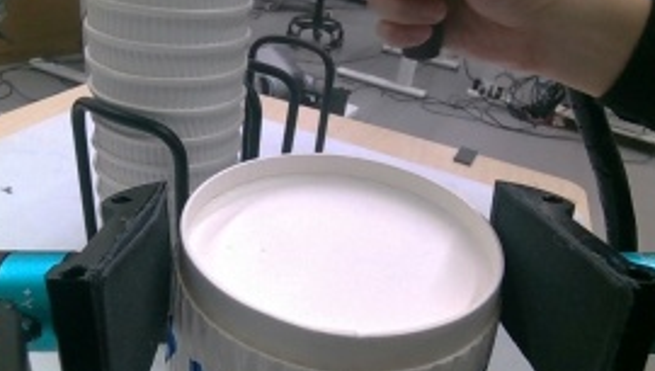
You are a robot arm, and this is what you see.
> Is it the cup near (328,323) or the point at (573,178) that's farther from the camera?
The point at (573,178).
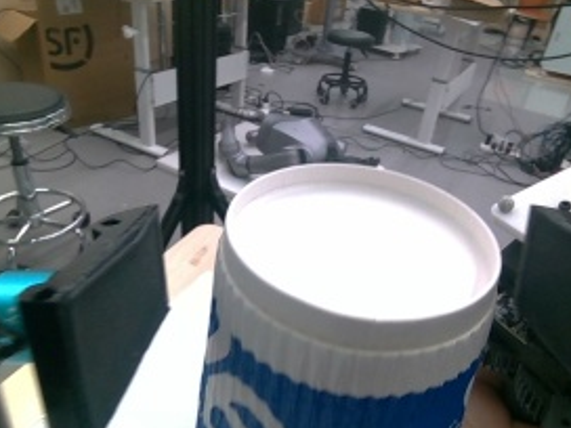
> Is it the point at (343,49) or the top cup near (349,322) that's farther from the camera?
The point at (343,49).
